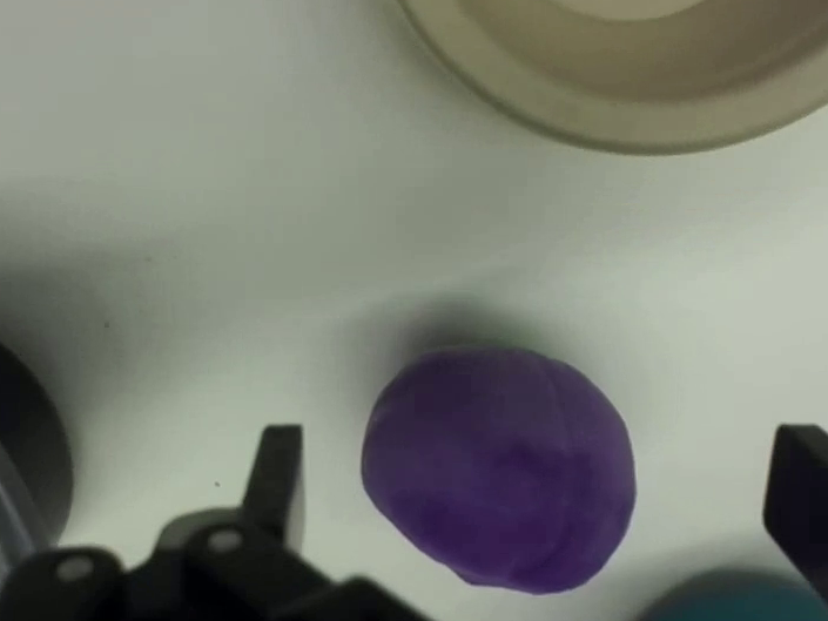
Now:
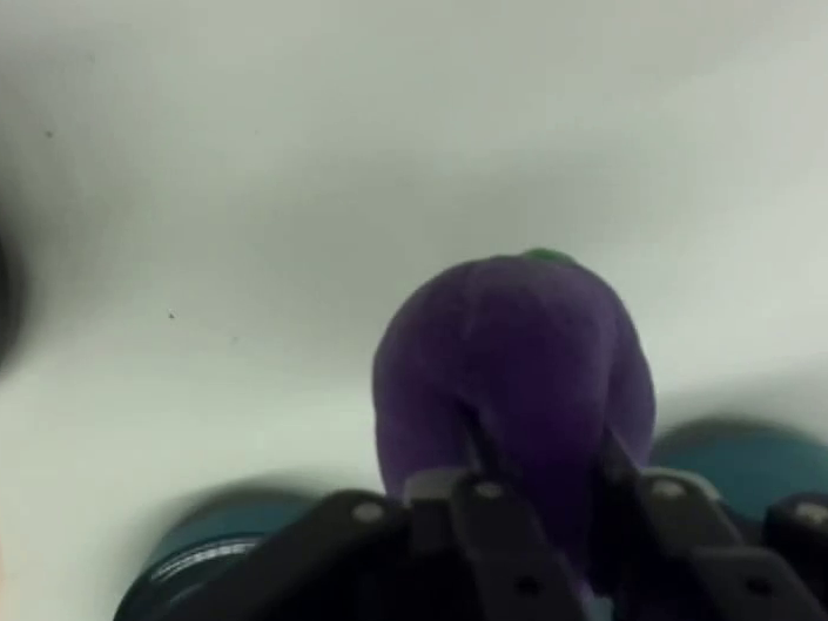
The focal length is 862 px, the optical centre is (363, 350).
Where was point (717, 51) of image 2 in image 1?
[721, 246]
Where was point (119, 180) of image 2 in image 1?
[170, 363]
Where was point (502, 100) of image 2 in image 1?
[524, 290]
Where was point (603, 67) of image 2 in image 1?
[617, 261]
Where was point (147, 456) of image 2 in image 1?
hidden
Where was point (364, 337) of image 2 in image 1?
hidden
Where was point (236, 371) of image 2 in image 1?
hidden
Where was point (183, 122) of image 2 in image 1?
[231, 313]
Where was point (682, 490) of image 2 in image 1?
on the gripper
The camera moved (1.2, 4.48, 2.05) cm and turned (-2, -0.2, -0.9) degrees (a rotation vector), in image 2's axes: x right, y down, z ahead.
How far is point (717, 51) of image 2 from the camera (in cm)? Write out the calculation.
Same point in image 1: (721, 246)
Lens distortion: small
Corrected for the turn = (721, 246) rotated by (2, 0.2, 0.9) degrees = (728, 221)
Shift in y = 221 - 51 = 170 px
Pixels from centre = 221 - 350 = -129 px
Depth = (focal length * move down - pixels from centre * move ahead) / shift = (862 * 4.48 - (-129) * 2.05) / 170 = (3861.76 - (-264.45)) / 170 = 4126.21 / 170 = 24.3 cm
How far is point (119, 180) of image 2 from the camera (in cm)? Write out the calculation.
Same point in image 1: (170, 363)
Lens distortion: small
Corrected for the turn = (170, 363) rotated by (2, 0.2, 0.9) degrees = (173, 330)
Shift in y = 330 - 180 = 150 px
Pixels from centre = 330 - 350 = -20 px
Depth = (focal length * move down - pixels from centre * move ahead) / shift = (862 * 4.48 - (-20) * 2.05) / 150 = (3861.76 - (-41)) / 150 = 3902.76 / 150 = 26.0 cm
